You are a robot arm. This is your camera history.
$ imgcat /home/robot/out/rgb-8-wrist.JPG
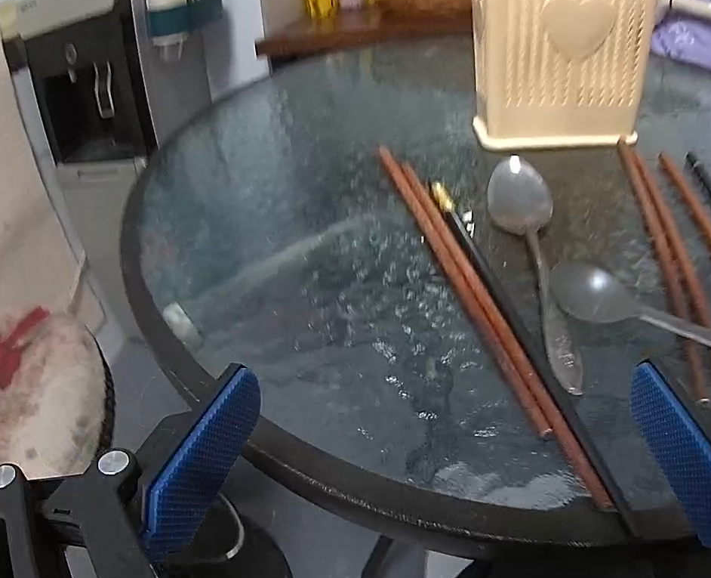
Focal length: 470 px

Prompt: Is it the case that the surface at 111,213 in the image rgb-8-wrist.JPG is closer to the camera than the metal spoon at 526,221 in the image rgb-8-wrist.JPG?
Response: No.

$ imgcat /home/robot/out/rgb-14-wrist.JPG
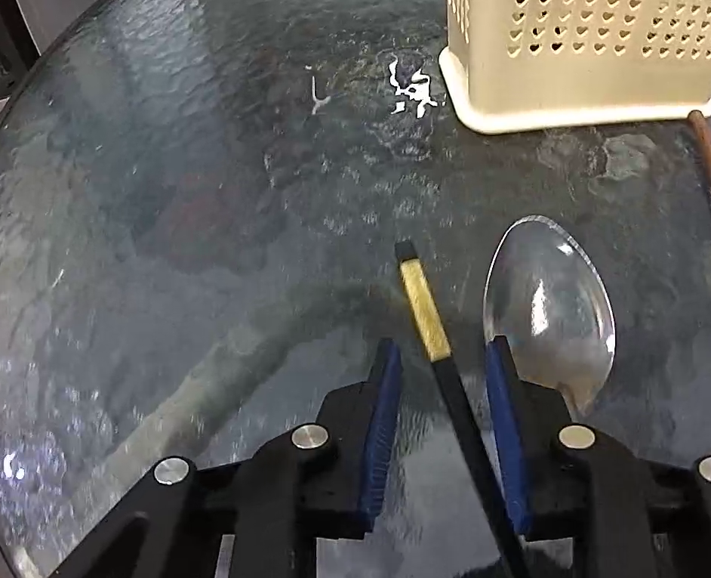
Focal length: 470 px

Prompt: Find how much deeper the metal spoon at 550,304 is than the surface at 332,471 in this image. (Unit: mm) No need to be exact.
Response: 36

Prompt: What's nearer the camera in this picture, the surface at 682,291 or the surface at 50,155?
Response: surface at 682,291

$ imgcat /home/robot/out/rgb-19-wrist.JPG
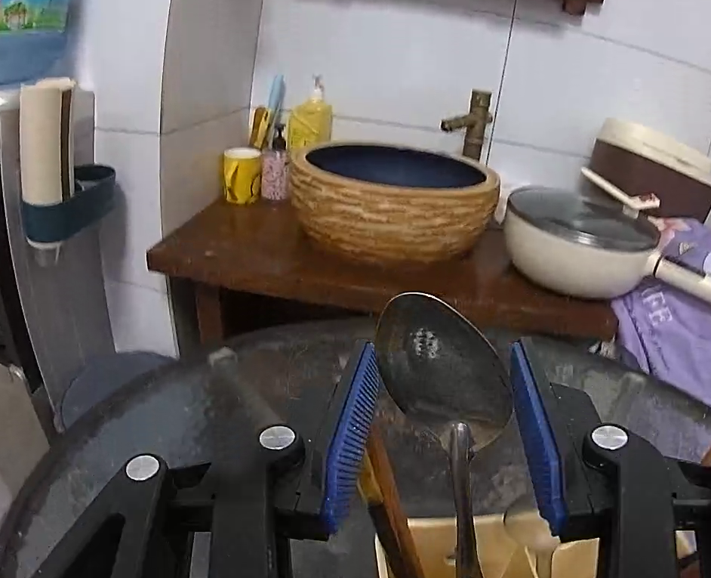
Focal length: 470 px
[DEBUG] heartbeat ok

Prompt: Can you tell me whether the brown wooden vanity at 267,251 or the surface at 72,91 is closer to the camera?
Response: surface at 72,91

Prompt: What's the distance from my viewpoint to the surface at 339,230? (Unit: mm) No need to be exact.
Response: 718

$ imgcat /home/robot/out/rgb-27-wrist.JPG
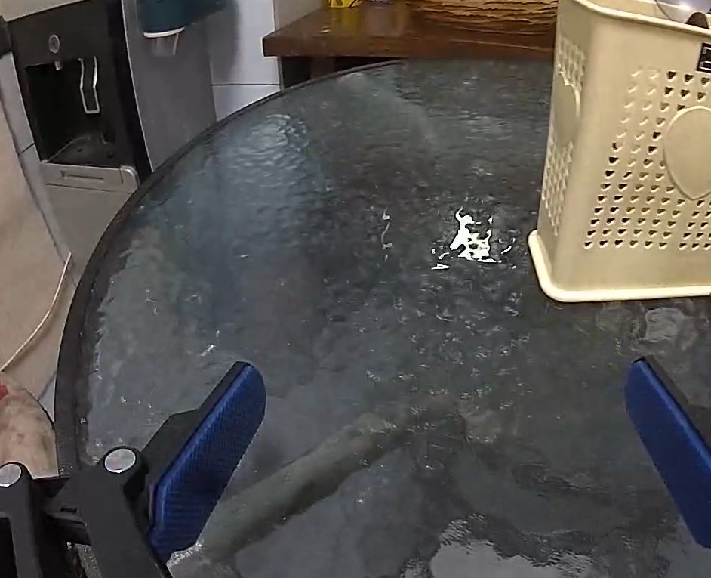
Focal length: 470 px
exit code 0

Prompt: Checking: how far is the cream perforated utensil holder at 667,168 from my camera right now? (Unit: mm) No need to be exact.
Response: 168

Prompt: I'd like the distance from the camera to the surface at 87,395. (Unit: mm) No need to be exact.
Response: 214

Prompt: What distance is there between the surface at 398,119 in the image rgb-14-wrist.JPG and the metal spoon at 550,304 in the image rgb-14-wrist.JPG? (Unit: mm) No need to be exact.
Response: 106

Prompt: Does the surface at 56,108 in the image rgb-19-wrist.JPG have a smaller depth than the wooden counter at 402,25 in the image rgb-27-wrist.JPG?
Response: Yes.

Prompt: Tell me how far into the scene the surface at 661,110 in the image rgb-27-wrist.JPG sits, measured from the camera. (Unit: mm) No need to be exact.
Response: 149

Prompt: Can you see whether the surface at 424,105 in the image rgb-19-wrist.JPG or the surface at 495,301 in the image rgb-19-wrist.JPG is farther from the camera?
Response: surface at 424,105 in the image rgb-19-wrist.JPG

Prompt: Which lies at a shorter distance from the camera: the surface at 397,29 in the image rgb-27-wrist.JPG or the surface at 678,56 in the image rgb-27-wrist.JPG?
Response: surface at 678,56 in the image rgb-27-wrist.JPG

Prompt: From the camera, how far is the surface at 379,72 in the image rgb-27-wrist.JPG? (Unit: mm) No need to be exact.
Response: 532

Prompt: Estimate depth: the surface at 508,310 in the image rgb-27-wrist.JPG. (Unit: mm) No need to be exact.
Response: 235

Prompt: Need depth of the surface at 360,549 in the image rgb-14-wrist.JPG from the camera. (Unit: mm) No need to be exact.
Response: 112

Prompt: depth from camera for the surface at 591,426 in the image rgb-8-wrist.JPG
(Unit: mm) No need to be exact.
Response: 149

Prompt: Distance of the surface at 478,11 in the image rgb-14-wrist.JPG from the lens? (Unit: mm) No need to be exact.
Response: 128

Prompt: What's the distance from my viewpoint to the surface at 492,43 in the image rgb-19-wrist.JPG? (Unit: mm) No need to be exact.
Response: 898

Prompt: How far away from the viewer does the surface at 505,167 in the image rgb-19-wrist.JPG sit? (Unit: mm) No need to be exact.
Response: 1023

